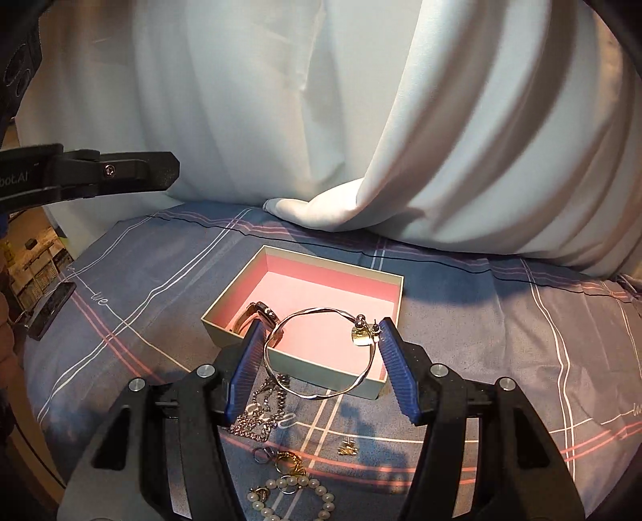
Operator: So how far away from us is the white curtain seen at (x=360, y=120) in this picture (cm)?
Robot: Estimated at 30.2 centimeters.
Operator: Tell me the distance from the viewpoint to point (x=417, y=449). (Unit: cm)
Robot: Looks like 16.7 centimeters.
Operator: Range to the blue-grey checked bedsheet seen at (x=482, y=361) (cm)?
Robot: Estimated at 23.3 centimeters.
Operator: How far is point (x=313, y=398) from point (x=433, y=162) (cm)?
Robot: Approximately 29.4 centimeters.
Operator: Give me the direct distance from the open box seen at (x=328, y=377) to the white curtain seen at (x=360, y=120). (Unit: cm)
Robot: Looks like 32.1 centimeters.
